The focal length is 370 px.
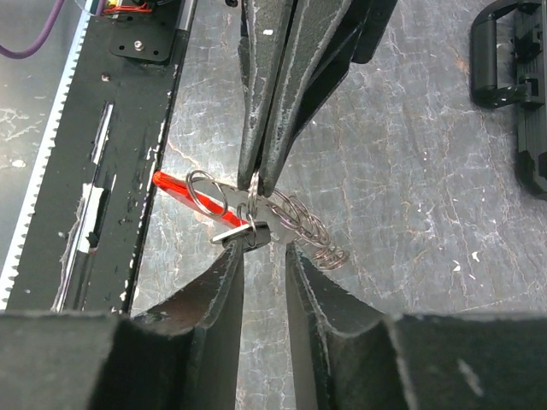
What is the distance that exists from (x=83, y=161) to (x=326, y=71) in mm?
327

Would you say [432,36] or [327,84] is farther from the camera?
[432,36]

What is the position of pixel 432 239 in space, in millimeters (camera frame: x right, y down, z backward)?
(170, 37, -398)

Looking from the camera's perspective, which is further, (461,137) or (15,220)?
(461,137)

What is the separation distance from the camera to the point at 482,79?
1.390 feet

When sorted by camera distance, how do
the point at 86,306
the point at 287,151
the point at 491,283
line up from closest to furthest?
the point at 287,151
the point at 86,306
the point at 491,283

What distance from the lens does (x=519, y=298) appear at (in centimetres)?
38.9

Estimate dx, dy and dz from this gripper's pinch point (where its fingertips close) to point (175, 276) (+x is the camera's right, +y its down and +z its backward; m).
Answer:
(-0.096, 0.056, -0.227)

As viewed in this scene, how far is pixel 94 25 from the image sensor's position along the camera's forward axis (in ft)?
1.419

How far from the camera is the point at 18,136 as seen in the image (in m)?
0.398

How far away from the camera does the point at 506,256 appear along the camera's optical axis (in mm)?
398

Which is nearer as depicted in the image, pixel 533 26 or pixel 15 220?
pixel 15 220

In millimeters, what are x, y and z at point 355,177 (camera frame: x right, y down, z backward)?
(91, -31, -410)

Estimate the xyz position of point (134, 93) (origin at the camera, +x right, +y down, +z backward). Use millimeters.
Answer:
(-158, -127, -417)

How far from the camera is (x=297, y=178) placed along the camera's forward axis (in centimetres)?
40.6

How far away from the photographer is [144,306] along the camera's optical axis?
0.368m

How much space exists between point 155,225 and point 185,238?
3.5cm

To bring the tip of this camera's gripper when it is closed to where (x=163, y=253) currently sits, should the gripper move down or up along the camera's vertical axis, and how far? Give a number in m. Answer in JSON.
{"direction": "down", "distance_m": 0.033}

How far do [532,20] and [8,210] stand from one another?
60.4 cm

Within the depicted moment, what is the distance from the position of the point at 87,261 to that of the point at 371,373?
1.290 feet

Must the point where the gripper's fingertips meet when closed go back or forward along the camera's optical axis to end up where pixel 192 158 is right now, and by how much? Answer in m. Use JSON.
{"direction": "forward", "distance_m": 0.256}

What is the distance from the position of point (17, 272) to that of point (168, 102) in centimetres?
23.7

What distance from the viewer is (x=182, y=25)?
0.443 m

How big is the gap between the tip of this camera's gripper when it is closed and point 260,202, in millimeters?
23

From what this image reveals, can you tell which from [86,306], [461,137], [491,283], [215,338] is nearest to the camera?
[215,338]

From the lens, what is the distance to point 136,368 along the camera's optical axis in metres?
0.036

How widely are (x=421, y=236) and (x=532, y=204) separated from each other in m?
0.135
